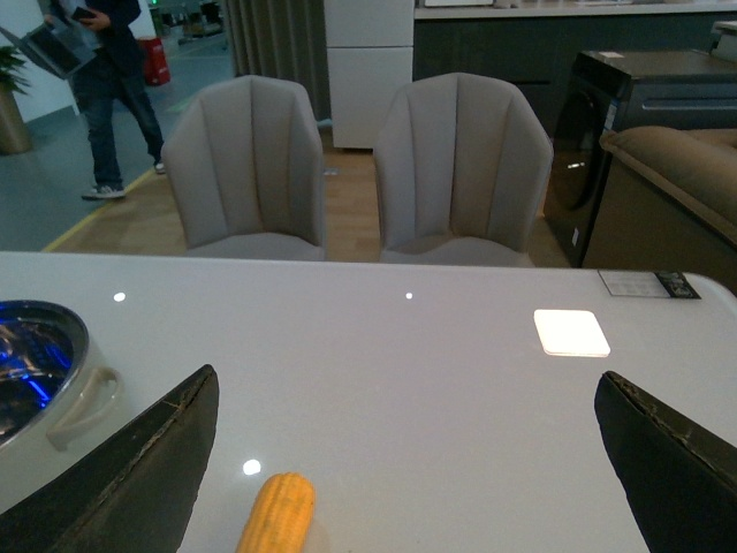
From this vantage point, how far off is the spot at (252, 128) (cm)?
114.5 centimeters
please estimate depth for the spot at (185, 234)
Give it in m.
1.227 meters
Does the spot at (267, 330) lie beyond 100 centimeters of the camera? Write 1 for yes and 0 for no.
0
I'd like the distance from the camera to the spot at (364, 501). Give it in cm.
43.2 centimeters
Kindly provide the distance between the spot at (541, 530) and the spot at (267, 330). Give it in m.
0.427 meters
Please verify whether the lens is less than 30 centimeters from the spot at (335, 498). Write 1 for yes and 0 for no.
0
